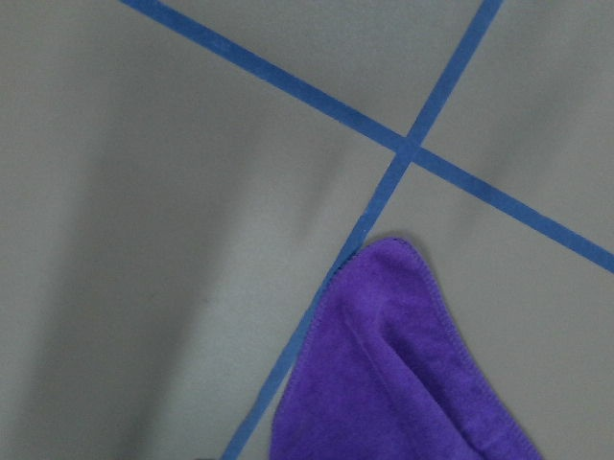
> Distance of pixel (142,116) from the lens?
The depth is 25.2 centimetres.
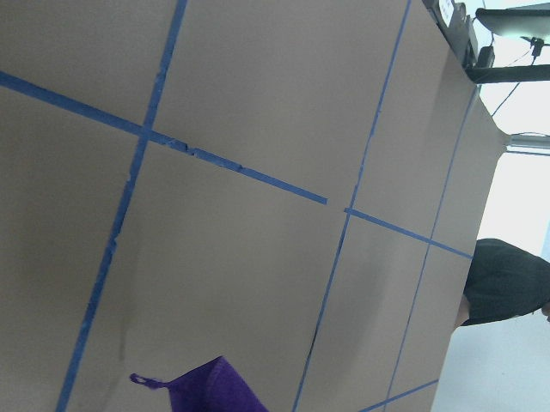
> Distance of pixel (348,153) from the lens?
The depth is 64.1 centimetres.
